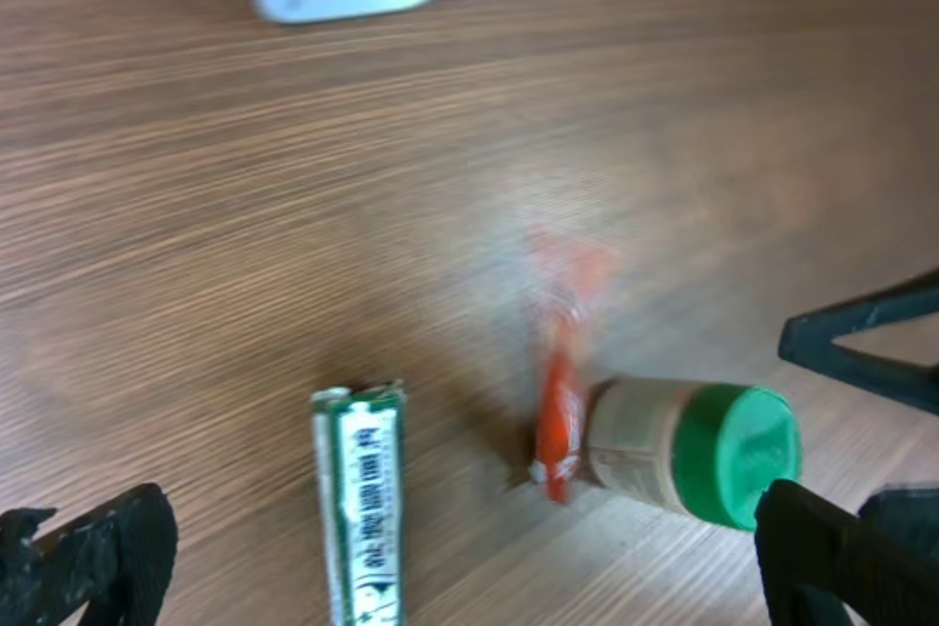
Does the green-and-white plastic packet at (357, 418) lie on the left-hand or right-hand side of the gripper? left
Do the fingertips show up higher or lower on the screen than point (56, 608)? higher
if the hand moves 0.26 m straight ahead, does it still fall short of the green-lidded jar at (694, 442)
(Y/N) N
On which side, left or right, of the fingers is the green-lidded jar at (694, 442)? right
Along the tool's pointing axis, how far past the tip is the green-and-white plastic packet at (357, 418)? 4.1 in
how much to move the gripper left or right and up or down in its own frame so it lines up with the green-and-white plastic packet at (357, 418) left 1.6 in, then down 2.3 in
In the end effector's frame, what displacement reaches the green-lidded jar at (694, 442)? right 4.0 in, then down 3.5 in, then forward 5.1 in
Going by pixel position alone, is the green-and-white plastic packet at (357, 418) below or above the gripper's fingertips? above
